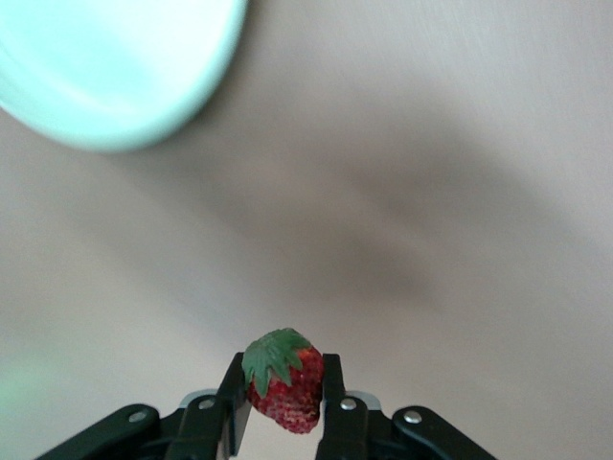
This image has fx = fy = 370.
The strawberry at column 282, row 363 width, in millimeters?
29 mm.

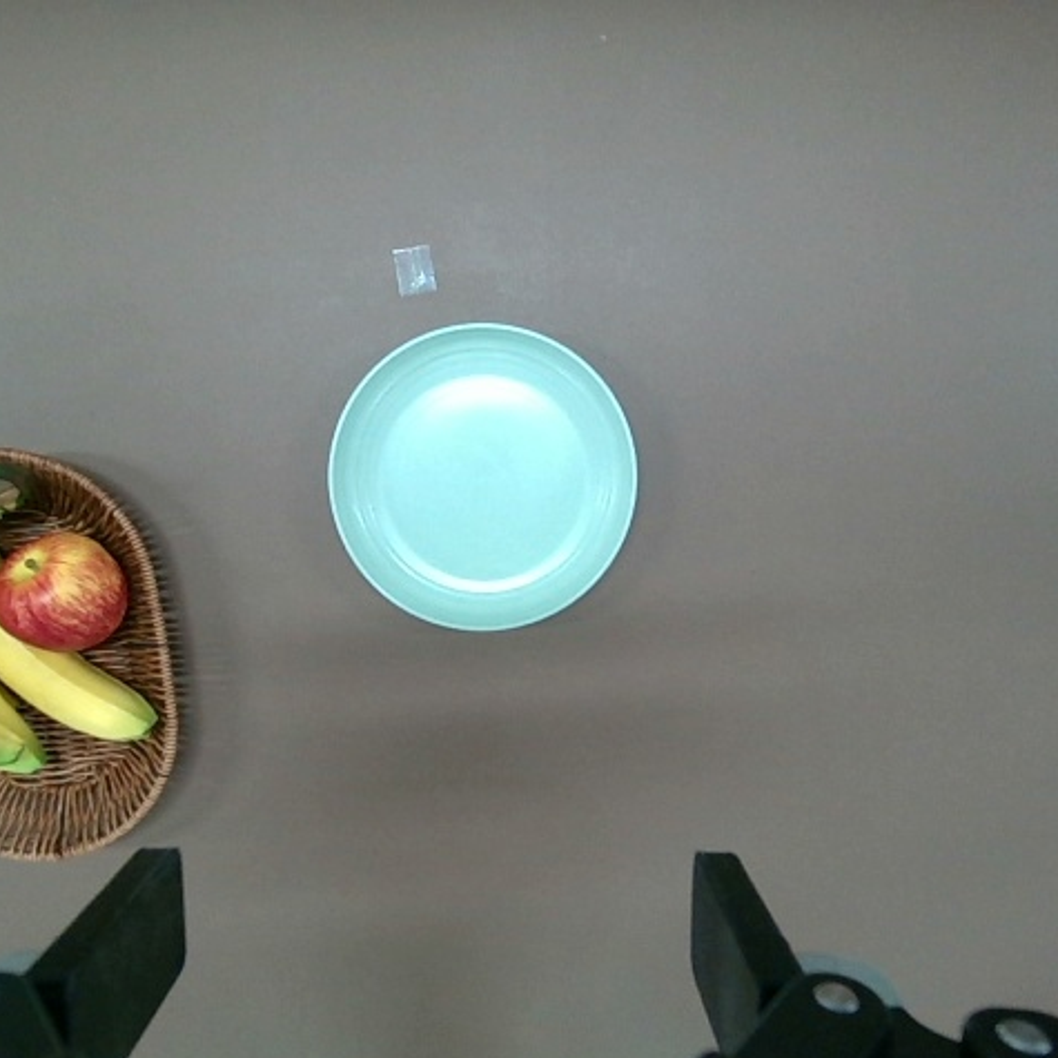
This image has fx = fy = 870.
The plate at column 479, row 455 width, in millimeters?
197 mm.

